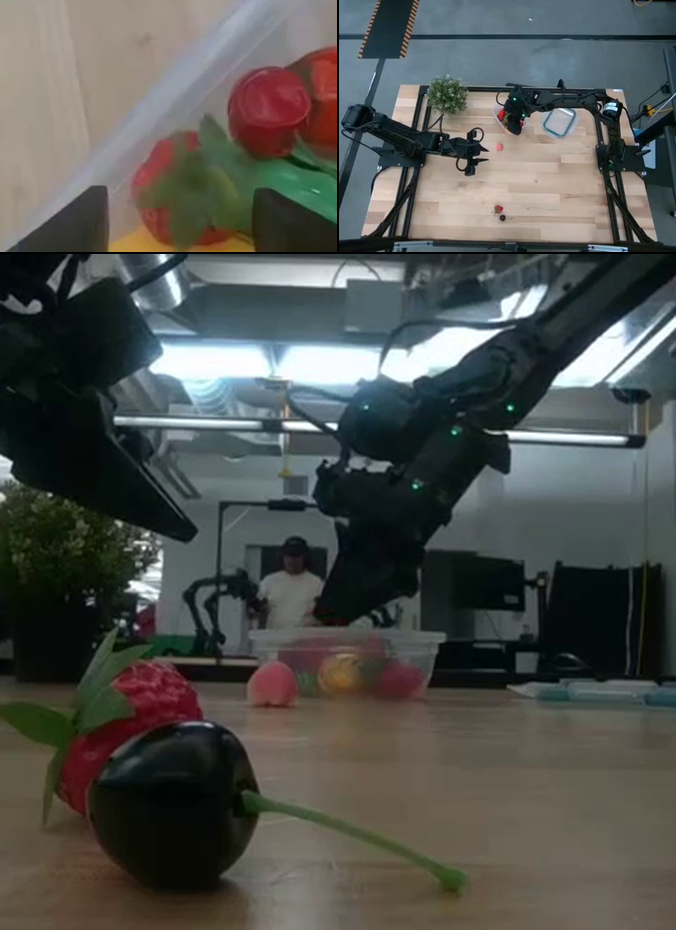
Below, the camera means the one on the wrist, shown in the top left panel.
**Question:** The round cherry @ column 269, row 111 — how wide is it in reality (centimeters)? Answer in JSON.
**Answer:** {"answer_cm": 2.2}

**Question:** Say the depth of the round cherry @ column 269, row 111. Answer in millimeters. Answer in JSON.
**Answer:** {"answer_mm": 129}

